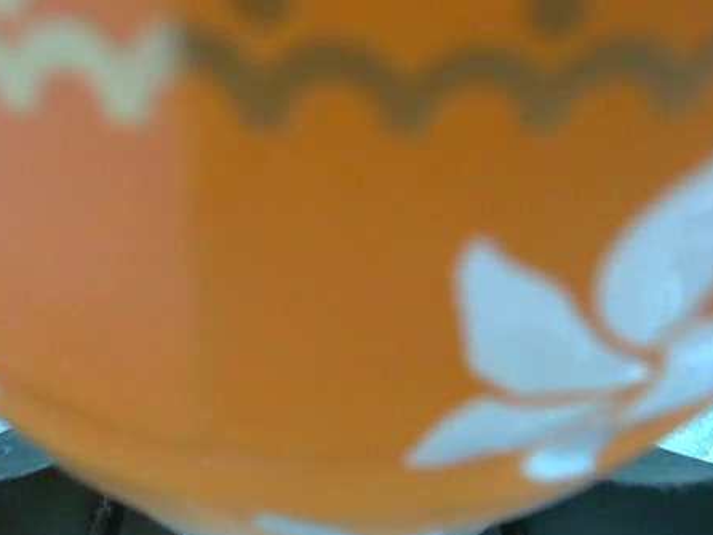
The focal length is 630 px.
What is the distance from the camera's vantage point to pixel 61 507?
0.062m

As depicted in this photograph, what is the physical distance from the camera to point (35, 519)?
5.6 cm

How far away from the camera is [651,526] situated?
5.0cm

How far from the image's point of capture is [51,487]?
62 millimetres
